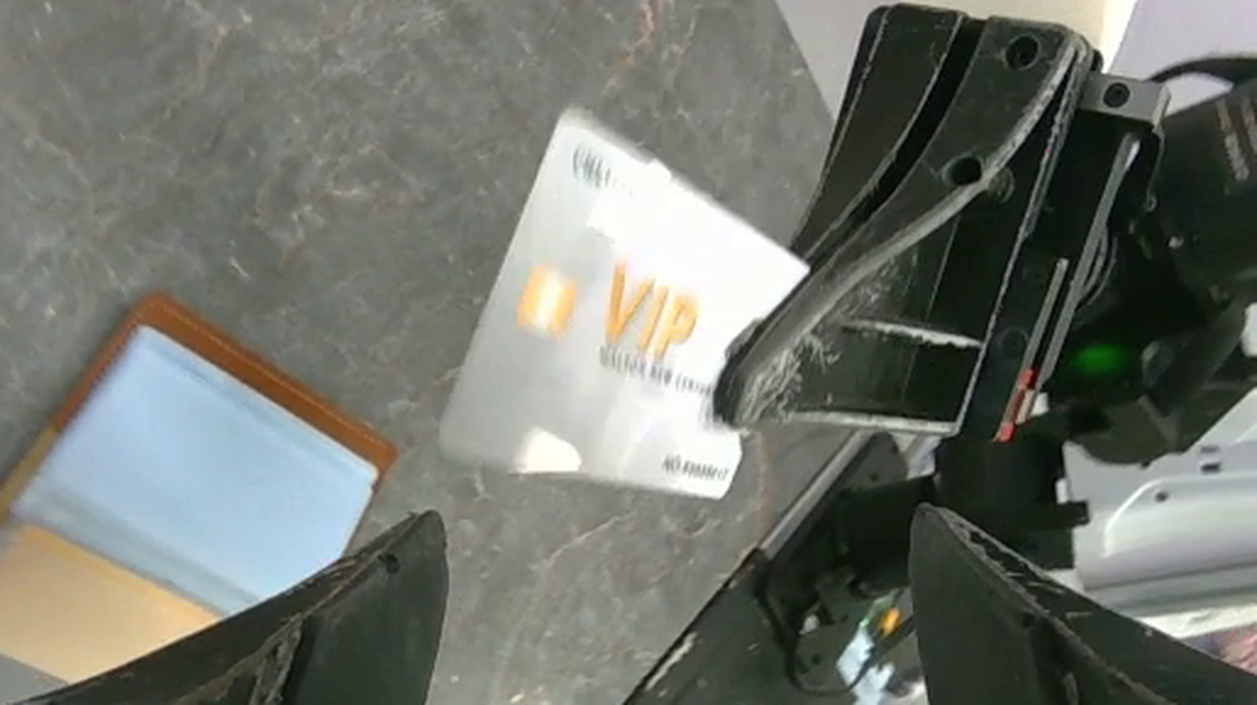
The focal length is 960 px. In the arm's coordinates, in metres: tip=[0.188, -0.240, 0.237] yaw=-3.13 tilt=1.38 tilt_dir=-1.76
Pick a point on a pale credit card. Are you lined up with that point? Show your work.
Pale credit card: pixel (628, 291)
Where the gripper would land if it went straight down: (163, 686)
Error right in the image ≈ -0.009 m, ignoring height (the point only appears right of the landing spot because of the viewpoint)
Error up in the image ≈ 0.040 m
Image right, in the arm's axes = (cos(yaw), sin(yaw)) = (cos(-3.13), sin(-3.13)) = (-1.000, -0.012)
Image up, in the arm's axes = (-sin(yaw), cos(yaw)) = (0.012, -1.000)
Move = error right · image right + error up · image up = -0.009 · (-1.000, -0.012) + 0.040 · (0.012, -1.000) = (0.009, -0.040) m
Target = tip + move = (0.188, -0.240) + (0.009, -0.040) = (0.197, -0.280) m
Length of the move = √(0.009² + (-0.040)²) = 0.041 m
Lined up (within 0.02 m)? 0.041 ≥ 0.02, so no
